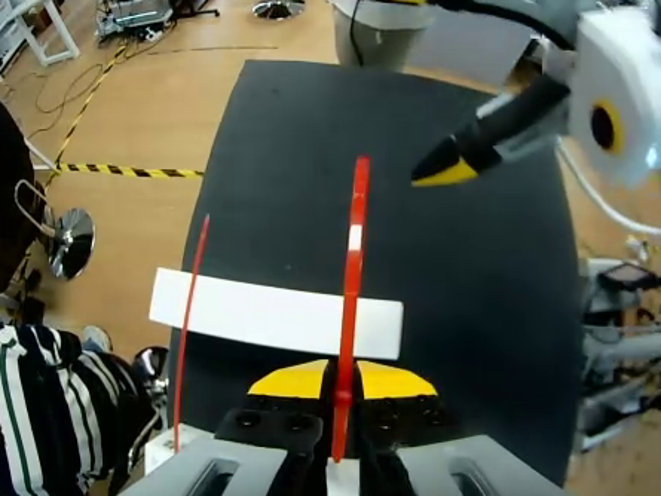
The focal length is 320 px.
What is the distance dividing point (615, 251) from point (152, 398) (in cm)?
249.2

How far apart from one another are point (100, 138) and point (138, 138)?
0.31 meters

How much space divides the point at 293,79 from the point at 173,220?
3.153 feet

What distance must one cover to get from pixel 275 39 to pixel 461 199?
5.673ft

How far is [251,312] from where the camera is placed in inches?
12.48

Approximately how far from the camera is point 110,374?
649mm

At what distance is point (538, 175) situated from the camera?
20.32 inches

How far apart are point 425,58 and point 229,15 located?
4.589ft

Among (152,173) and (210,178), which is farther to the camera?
(152,173)

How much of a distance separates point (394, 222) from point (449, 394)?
276mm

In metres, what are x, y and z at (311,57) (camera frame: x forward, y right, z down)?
(1.559, -0.123, -1.084)

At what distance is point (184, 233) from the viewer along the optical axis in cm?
124.0

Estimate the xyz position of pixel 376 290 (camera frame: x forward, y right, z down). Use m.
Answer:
(0.442, 0.065, 0.061)

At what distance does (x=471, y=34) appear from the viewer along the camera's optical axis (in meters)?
1.26

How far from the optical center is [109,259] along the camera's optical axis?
119.3 centimetres

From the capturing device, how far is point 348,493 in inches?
10.35

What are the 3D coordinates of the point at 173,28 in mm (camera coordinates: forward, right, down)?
(1648, -1169, -1543)

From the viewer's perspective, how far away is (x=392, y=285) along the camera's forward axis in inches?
17.52

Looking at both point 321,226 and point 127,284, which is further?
point 127,284

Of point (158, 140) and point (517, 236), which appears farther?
point (158, 140)

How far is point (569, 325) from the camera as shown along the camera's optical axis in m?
0.43

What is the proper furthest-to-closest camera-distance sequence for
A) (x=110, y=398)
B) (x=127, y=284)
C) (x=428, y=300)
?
(x=127, y=284) → (x=110, y=398) → (x=428, y=300)

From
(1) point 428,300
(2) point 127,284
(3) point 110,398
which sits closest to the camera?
(1) point 428,300
